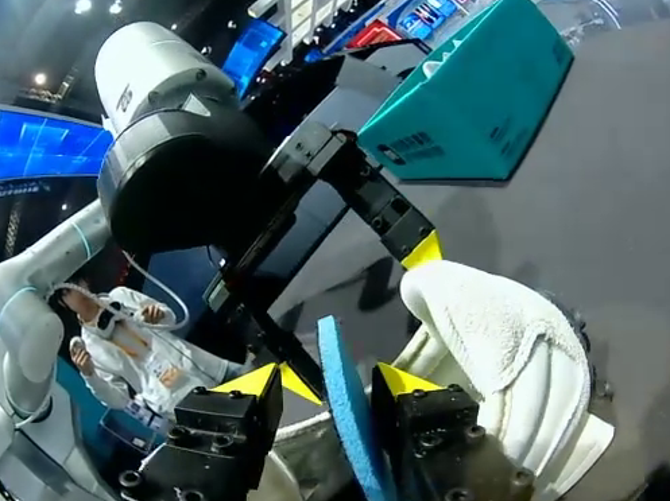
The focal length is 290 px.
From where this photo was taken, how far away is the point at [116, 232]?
Depth: 9.1 cm.
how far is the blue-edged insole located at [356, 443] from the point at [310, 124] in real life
Best guess: 12.8 cm.
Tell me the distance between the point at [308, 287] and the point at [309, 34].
It's about 692.4 cm.
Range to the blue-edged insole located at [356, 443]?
Looks like 7.3 cm.
